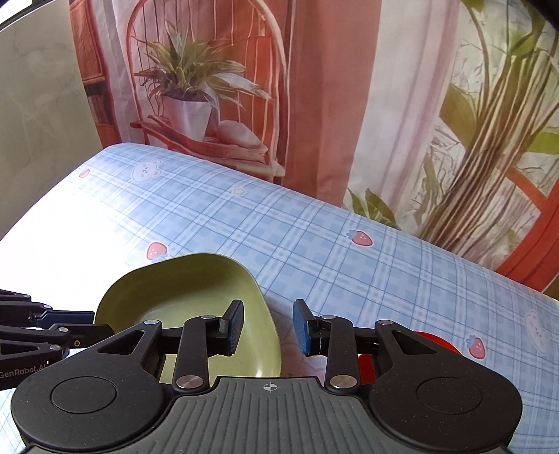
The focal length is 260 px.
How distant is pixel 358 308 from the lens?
0.762ft

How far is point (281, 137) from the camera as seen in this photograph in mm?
408

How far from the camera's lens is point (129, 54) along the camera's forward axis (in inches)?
16.53

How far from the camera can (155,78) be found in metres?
0.437

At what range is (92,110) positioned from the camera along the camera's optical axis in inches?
25.81

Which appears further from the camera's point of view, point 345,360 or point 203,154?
point 203,154

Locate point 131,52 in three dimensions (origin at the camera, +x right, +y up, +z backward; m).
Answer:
(-0.308, 0.432, -0.411)

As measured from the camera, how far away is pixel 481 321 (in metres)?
0.210

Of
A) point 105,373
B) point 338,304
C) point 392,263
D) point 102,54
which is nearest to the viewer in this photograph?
point 105,373

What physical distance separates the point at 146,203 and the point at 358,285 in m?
0.284

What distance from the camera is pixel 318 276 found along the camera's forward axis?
25.7 cm

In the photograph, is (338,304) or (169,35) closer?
(338,304)

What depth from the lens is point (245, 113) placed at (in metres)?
0.403

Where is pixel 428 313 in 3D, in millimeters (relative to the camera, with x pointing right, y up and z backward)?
(166, -72, -225)

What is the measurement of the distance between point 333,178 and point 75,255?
1.305ft

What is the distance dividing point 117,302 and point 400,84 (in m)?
0.382

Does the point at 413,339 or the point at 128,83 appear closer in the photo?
the point at 413,339

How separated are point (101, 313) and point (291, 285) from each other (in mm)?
179

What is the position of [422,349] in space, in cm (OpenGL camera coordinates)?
(4.9, -3.3, -6.7)

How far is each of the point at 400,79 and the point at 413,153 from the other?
0.334 feet

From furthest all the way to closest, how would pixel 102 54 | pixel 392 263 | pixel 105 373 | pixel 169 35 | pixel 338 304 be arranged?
pixel 102 54 > pixel 169 35 > pixel 392 263 > pixel 338 304 > pixel 105 373

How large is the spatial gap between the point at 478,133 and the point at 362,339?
311mm

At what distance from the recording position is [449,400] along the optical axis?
42 mm
